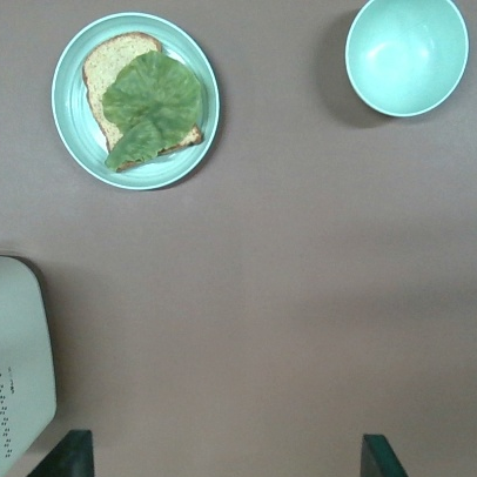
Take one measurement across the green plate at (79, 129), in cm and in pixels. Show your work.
Physical size ~ 20.0 cm
Edges: (52, 101), (219, 101)
Size in pixels = 219 - 52 = 167 px
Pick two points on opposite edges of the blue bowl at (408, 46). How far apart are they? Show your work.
Physical size ~ 13.3 cm
Edges: (346, 58), (467, 58)
Size in pixels = 467 - 346 = 121 px
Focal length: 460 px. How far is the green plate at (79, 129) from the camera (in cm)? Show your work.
Distance = focal length * physical size / size in pixels = 460 * 20.0 / 167 = 55.1 cm
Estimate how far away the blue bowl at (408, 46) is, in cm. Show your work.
Distance = focal length * physical size / size in pixels = 460 * 13.3 / 121 = 50.6 cm
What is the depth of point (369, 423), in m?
0.658
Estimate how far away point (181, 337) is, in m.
0.631
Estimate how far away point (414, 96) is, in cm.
53.8
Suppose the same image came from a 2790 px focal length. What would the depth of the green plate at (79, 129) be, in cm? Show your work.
Distance = focal length * physical size / size in pixels = 2790 * 20.0 / 167 = 334.1 cm
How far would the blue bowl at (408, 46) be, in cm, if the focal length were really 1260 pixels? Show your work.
Distance = focal length * physical size / size in pixels = 1260 * 13.3 / 121 = 138.5 cm
